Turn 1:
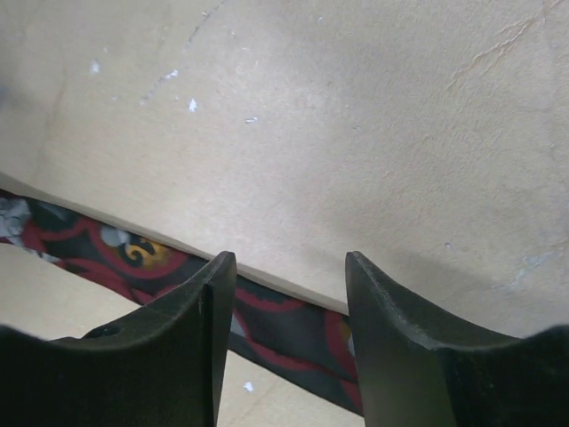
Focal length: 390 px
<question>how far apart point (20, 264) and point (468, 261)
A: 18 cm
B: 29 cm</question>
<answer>B: 29 cm</answer>
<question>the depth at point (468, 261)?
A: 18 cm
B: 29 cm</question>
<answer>A: 18 cm</answer>
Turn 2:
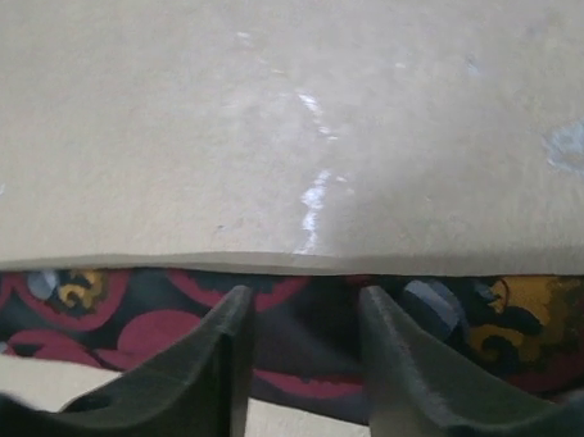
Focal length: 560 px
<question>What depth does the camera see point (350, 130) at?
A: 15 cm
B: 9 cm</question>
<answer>A: 15 cm</answer>
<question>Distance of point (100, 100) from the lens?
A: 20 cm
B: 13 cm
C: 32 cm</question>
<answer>A: 20 cm</answer>
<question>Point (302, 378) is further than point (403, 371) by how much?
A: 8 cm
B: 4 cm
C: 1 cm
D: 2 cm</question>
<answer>A: 8 cm</answer>
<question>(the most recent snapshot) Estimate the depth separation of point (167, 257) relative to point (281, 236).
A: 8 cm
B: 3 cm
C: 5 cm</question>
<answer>B: 3 cm</answer>
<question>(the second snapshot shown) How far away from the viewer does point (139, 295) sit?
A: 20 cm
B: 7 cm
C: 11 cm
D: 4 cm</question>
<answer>A: 20 cm</answer>
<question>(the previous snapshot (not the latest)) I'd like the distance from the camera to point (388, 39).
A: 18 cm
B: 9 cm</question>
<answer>A: 18 cm</answer>
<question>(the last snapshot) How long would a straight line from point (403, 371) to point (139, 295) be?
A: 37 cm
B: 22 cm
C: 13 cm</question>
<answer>C: 13 cm</answer>
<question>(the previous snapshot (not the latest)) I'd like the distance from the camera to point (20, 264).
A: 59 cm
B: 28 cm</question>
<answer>B: 28 cm</answer>
